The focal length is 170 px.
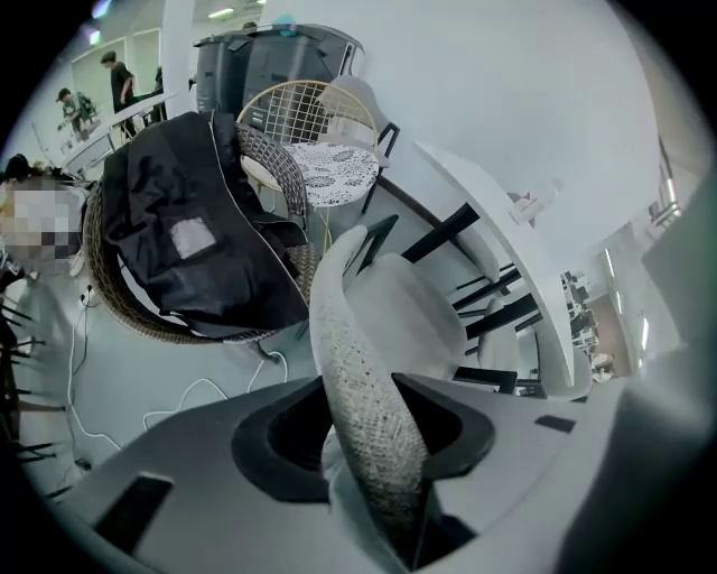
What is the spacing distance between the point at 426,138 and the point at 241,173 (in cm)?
137.8

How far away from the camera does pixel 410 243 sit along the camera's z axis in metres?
1.311

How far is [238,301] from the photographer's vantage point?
300 mm

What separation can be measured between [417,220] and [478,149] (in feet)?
2.611

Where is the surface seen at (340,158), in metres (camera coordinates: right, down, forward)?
(-0.085, -0.535, 0.587)

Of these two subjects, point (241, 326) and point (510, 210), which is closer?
point (241, 326)

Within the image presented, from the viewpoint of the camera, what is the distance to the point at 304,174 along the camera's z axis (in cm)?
52.2

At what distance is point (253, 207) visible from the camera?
0.426 m

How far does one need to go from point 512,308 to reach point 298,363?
33.28 inches

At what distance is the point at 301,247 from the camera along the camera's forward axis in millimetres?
480

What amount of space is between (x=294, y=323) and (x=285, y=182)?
0.405m

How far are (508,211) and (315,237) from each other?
989 mm

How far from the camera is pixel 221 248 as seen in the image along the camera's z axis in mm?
307

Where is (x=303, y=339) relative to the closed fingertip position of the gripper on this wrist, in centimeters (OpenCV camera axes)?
(-27.4, 17.6, 62.5)

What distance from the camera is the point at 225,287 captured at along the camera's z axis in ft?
0.937

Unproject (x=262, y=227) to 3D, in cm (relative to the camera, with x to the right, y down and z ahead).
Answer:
(-26.5, -16.8, 40.3)

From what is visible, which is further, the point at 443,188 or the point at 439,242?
the point at 443,188

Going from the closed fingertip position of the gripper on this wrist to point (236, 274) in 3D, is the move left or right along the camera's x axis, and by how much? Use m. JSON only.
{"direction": "left", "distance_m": 0.270}

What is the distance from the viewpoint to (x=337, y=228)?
1106mm

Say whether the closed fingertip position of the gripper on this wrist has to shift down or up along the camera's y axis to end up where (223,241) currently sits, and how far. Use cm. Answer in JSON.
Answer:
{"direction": "up", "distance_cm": 16.3}

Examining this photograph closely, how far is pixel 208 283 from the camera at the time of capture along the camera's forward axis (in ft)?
0.866

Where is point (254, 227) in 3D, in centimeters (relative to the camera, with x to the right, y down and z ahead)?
(-27.5, -16.2, 38.2)

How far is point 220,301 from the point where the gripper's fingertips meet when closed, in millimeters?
326

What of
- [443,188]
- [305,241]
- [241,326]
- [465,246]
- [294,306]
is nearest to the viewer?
[241,326]

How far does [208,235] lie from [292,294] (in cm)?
24.5

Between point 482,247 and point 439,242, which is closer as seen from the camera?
point 439,242

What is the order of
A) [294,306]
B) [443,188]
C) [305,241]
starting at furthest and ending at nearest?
[443,188] > [305,241] > [294,306]
